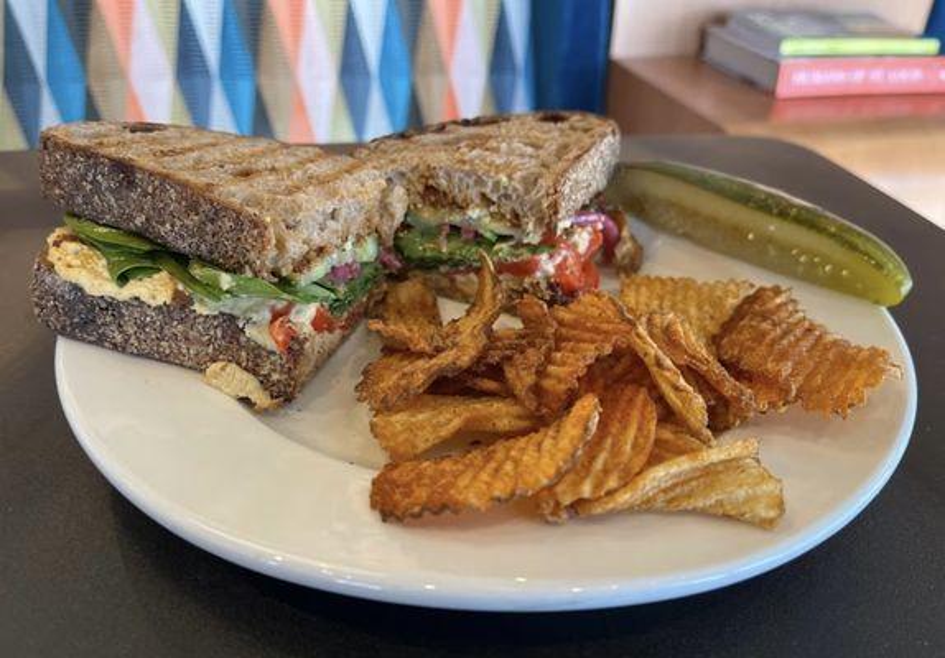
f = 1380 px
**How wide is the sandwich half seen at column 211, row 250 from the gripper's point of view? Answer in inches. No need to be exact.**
Approximately 3 in

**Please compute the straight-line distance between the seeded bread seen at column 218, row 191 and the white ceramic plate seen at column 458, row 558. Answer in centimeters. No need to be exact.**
Approximately 16 cm

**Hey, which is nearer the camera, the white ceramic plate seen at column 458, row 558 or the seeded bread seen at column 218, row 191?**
The white ceramic plate

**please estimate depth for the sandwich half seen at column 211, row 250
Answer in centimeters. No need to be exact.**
Approximately 45 cm

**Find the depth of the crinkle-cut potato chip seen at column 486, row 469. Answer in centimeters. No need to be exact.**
Approximately 37 cm

